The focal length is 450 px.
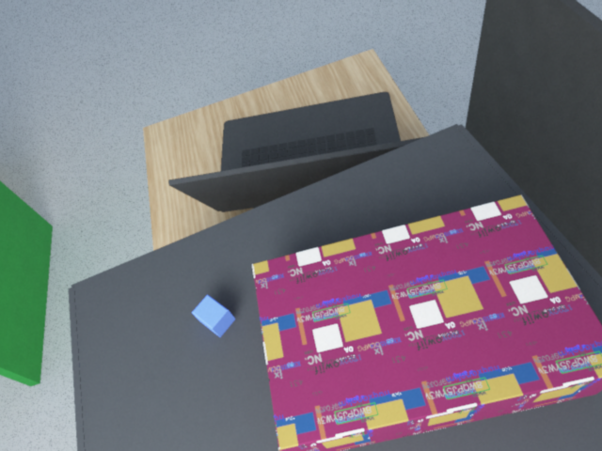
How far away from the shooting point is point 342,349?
1.032 ft

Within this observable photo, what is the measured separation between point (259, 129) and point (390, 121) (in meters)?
0.27

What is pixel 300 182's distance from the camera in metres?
0.70

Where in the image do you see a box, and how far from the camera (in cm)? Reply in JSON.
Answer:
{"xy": [426, 330], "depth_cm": 31.2}

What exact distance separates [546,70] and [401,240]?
0.74 metres

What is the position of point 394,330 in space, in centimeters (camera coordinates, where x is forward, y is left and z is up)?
(31.5, -6.5, -7.3)

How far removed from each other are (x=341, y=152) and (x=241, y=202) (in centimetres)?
25.3

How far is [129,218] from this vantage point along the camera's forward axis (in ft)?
5.58

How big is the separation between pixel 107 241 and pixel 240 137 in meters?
0.98

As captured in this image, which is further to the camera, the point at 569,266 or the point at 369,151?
the point at 369,151

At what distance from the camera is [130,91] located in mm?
2154

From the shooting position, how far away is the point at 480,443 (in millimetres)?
322

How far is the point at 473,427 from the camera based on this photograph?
328 mm

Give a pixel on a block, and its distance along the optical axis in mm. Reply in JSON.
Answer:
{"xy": [213, 316], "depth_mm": 388}

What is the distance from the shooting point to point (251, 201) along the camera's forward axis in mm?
782

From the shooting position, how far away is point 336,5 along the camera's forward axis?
2.23m

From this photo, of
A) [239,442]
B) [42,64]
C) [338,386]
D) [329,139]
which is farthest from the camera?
[42,64]

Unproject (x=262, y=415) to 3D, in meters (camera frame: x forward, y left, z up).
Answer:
(0.357, 0.031, -0.152)

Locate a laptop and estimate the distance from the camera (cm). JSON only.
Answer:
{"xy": [293, 142], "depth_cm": 88.5}

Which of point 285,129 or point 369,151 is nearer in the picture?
point 369,151
